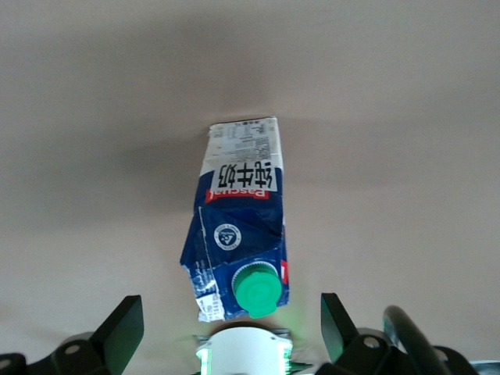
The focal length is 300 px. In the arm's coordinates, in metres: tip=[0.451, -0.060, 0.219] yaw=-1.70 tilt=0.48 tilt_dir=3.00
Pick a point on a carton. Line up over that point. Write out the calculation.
Carton: at (239, 226)
Going straight down, the gripper lands at: (234, 258)
Gap right in the picture ≈ 0.003 m
Gap up in the picture ≈ 0.007 m
Picture right, in the arm's axes = (cos(yaw), sin(yaw)) = (cos(-1.70), sin(-1.70)) = (-0.129, -0.992)
Picture up, in the arm's axes = (-sin(yaw), cos(yaw)) = (0.992, -0.129)
Move = gap right * picture right + gap up * picture up = 0.003 * (-0.129, -0.992) + 0.007 * (0.992, -0.129) = (0.007, -0.004) m
New position = tip + move = (0.451, -0.060) + (0.007, -0.004) = (0.458, -0.064) m
Length of the move = sqrt(0.007^2 + (-0.004)^2) = 0.008 m
Lined up before moving (within 0.02 m)? 0.008 < 0.02, so yes
